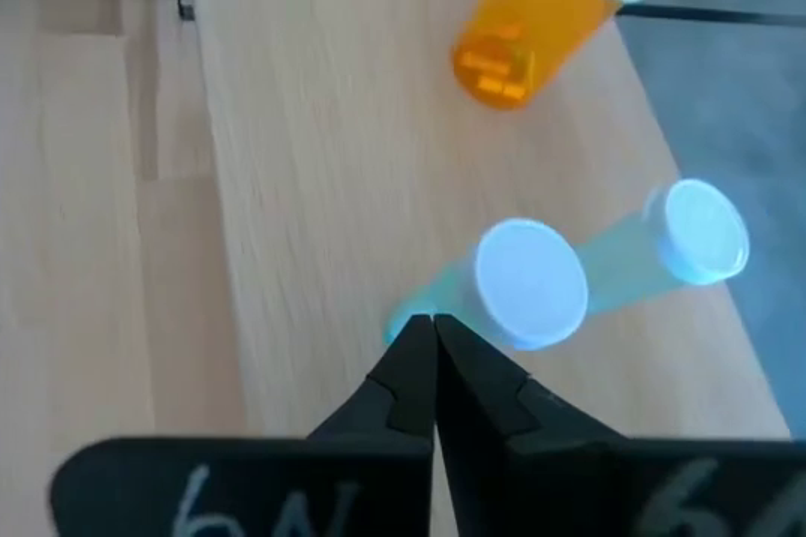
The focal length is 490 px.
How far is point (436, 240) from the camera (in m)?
0.17
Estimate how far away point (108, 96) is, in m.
0.30
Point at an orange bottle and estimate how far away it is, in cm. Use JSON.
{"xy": [523, 35], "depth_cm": 17.5}
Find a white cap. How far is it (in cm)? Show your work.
Pixel: (692, 219)
Edge pixels: (678, 181), (718, 281)
Span in the image = √((718 − 678)² + (281 − 181)²) = 108 px
Physical span ≈ 2.7 cm
Depth = focal length × physical span / span in the image = 490 × 2.7 / 108 = 12.2 cm
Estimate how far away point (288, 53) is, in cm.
17.6
